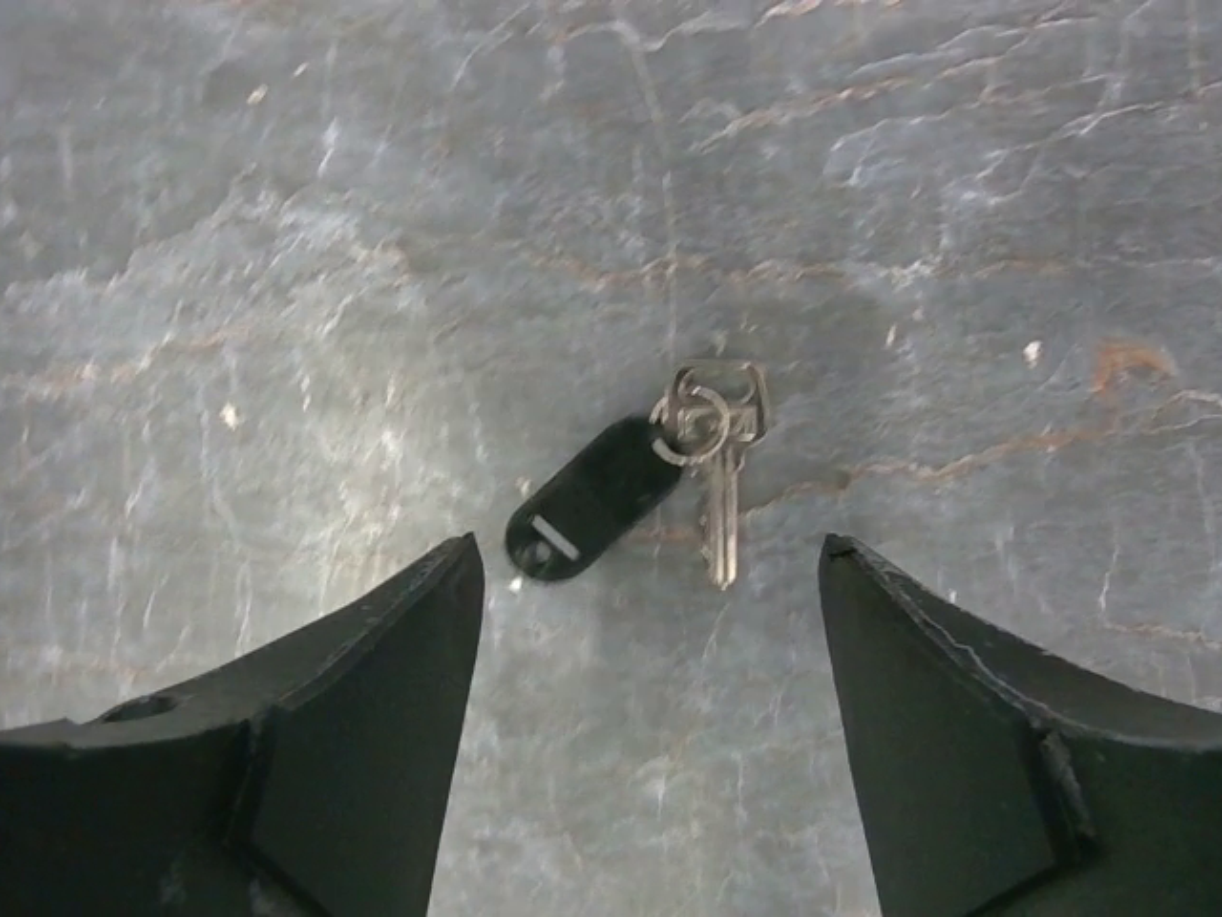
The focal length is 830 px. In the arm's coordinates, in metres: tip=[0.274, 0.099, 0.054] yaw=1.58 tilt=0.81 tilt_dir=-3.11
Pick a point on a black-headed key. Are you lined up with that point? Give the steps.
Black-headed key: at (613, 482)
Spot straight below the gripper: (656, 517)
Error right in the image ≈ -0.009 m
Error up in the image ≈ 0.008 m
Image right, in the arm's axes = (cos(yaw), sin(yaw)) = (cos(1.58), sin(1.58)) = (-0.009, 1.000)
Image up, in the arm's axes = (-sin(yaw), cos(yaw)) = (-1.000, -0.009)
Move = error right × image right + error up × image up = -0.009 × (-0.009, 1.000) + 0.008 × (-1.000, -0.009) = (-0.008, -0.009) m
Target = tip + move = (0.274, 0.099) + (-0.008, -0.009) = (0.266, 0.090) m
Length of the move = √((-0.008)² + (-0.009)²) = 0.012 m
Lined up (within 0.02 m)? 0.012 < 0.02, so yes
